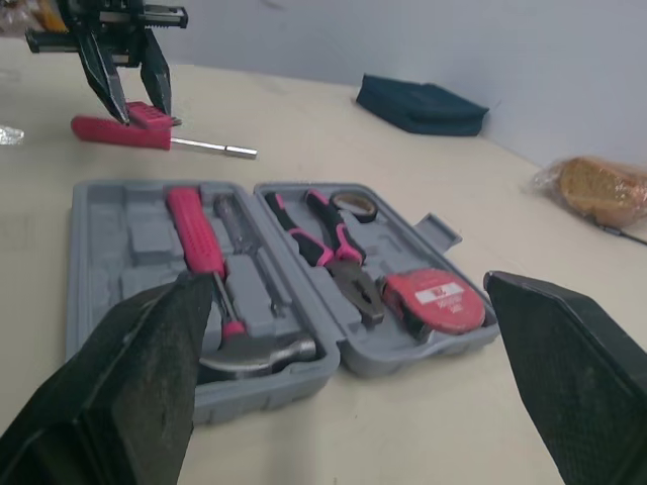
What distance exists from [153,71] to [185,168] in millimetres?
108

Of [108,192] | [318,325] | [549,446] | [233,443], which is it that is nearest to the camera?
[549,446]

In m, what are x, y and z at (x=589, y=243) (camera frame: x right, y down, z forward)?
(0.319, -0.003, 0.483)

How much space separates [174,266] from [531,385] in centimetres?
22.2

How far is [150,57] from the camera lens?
11.85 inches

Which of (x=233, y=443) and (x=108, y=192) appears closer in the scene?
(x=233, y=443)

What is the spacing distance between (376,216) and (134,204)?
20.3 centimetres

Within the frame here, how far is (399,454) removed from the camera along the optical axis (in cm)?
19.9

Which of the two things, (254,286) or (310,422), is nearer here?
(310,422)

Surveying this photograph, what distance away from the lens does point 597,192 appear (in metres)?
0.523

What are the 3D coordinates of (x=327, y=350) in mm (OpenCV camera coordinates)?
(1, 57, 220)

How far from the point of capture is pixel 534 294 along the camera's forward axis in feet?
0.261

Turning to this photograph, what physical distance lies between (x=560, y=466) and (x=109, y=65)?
32.3 centimetres

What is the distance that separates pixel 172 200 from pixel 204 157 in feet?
0.432

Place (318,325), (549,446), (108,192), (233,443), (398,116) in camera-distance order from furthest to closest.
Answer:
1. (398,116)
2. (108,192)
3. (318,325)
4. (233,443)
5. (549,446)

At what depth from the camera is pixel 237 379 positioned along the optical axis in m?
0.200

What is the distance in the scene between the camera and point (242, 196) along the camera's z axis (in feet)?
1.080

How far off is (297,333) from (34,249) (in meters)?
0.176

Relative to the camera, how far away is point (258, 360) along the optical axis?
207mm

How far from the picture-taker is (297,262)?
0.923 feet

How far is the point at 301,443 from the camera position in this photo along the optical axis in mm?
192

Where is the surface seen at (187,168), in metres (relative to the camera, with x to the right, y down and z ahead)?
(-0.133, -0.075, 0.392)

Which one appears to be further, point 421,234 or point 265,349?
point 421,234
